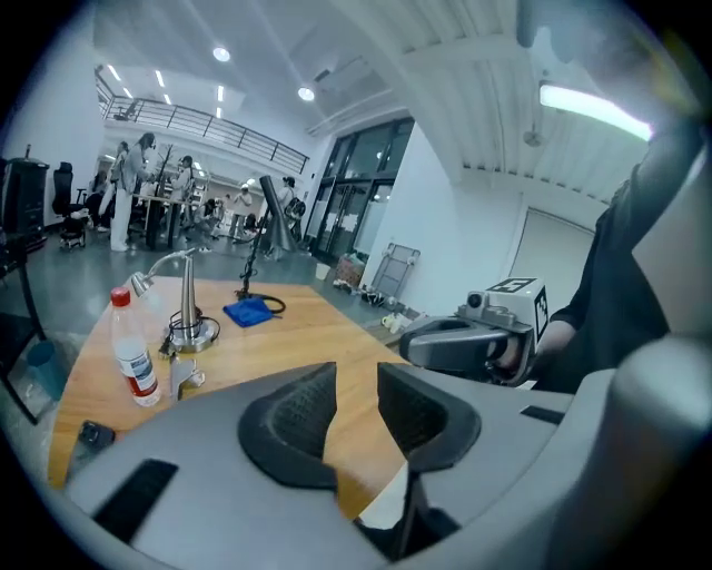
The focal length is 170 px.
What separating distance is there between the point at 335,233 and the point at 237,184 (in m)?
3.543

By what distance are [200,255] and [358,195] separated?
150.70 inches

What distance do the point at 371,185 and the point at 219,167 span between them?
4525 mm

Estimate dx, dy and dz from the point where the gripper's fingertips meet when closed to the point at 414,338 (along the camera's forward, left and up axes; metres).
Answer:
(0.020, -0.040, 0.007)

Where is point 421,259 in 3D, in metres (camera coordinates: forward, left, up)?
(2.620, -1.065, 0.375)

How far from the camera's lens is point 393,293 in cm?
281.7

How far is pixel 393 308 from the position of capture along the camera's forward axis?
2.693 meters

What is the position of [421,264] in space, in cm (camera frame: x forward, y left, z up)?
(261.4, -106.1, 30.1)

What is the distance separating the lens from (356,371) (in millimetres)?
501

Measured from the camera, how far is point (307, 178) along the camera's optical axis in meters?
5.198

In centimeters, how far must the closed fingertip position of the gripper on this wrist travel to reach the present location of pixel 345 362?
46.5

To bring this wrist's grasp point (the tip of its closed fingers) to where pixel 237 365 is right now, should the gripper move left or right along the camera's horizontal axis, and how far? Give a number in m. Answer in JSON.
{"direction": "left", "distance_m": 0.307}

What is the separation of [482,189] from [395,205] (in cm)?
154.1

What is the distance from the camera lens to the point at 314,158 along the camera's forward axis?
5111 millimetres

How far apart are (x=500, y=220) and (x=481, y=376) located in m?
2.754

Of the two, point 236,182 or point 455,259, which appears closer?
point 455,259

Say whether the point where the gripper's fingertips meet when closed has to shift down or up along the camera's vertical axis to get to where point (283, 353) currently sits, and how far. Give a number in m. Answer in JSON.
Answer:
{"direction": "down", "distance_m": 0.159}

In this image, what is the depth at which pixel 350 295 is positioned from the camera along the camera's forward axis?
2945 mm

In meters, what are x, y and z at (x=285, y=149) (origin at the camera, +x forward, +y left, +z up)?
(4.511, 2.354, 4.466)

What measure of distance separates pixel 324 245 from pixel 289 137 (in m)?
4.038

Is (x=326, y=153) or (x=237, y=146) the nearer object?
(x=237, y=146)

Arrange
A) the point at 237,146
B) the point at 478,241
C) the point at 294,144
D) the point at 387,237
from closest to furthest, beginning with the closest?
1. the point at 478,241
2. the point at 387,237
3. the point at 237,146
4. the point at 294,144

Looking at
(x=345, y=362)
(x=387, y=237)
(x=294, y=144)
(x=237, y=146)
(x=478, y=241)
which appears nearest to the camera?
(x=345, y=362)

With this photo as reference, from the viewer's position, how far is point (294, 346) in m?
0.508

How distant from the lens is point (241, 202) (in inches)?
171.95

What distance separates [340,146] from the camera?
477.3 centimetres
